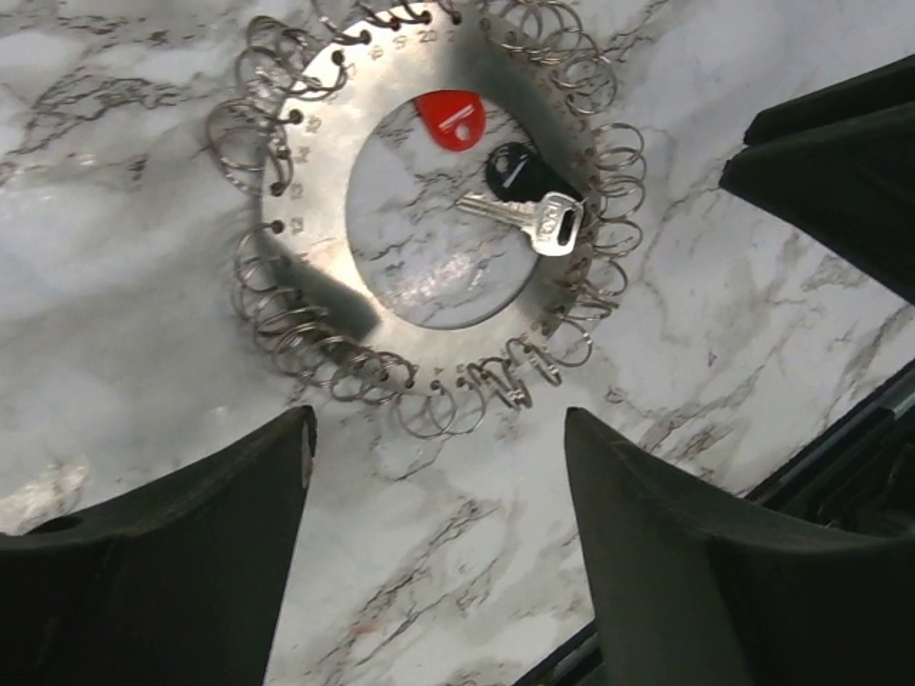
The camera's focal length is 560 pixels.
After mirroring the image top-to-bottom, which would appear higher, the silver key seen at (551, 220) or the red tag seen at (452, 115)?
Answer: The silver key
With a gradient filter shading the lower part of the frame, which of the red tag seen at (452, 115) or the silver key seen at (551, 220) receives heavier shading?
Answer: The silver key
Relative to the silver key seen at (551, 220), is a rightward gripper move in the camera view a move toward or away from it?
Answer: Toward
